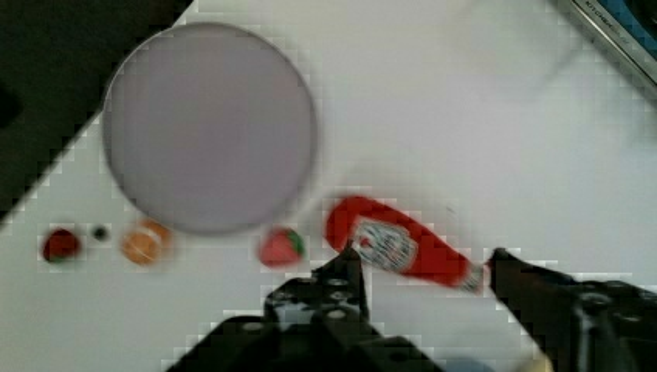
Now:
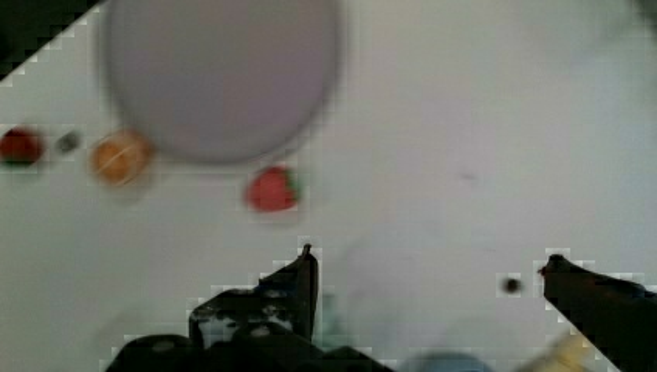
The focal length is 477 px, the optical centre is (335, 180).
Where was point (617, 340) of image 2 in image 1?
on the gripper
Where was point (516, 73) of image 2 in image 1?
out of view
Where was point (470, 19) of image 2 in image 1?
out of view
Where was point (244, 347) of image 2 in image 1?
on the gripper
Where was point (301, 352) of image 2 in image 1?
on the gripper
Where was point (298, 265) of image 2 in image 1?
on the gripper
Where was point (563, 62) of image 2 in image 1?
out of view
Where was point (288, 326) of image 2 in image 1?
on the gripper
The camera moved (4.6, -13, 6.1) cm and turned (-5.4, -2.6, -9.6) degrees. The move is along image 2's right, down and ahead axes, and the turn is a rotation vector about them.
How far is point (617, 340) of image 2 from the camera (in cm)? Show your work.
In image 1: it moves with the camera, so can't triangulate
Depth by eye: about 12.6 cm
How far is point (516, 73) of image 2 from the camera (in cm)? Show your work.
In image 1: out of view, so can't triangulate
Depth by eye: about 46.5 cm
